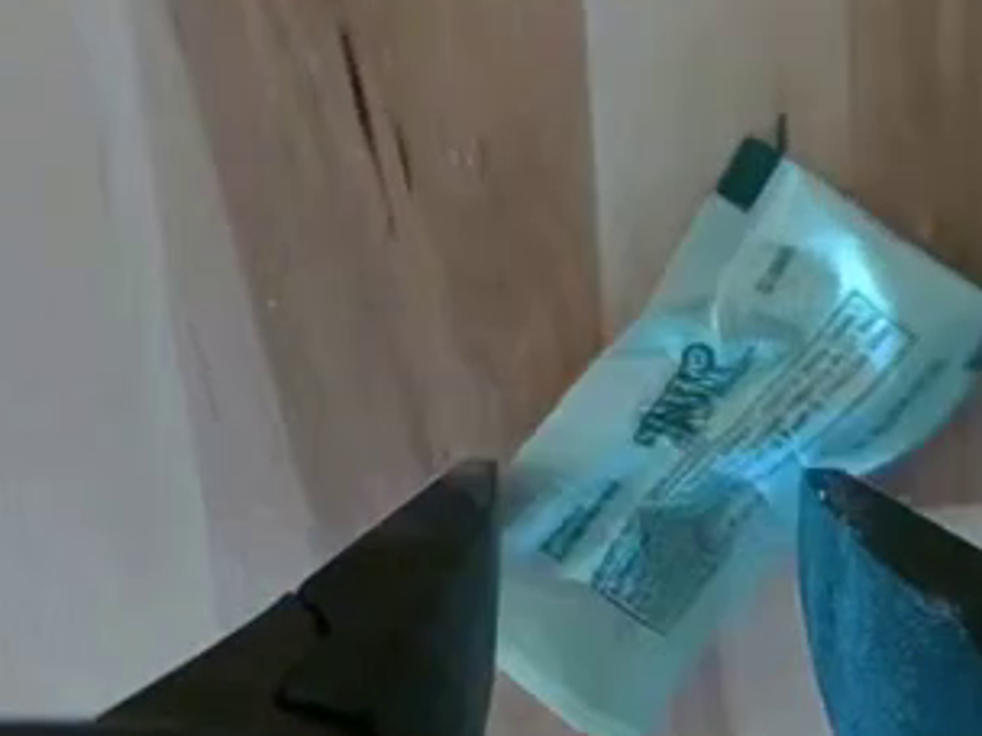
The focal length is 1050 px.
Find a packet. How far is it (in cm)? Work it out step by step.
Location: (796, 363)
Edges: (526, 685), (883, 231)
Size in the image = sqrt((883 - 526)**2 + (685 - 231)**2) = 578 px
True size ~ 6.0 cm
Depth = focal length * true size / size in the image = 1050 * 6.0 / 578 = 10.9 cm
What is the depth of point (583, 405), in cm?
10.9
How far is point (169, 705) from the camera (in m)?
0.06
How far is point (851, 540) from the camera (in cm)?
9.3
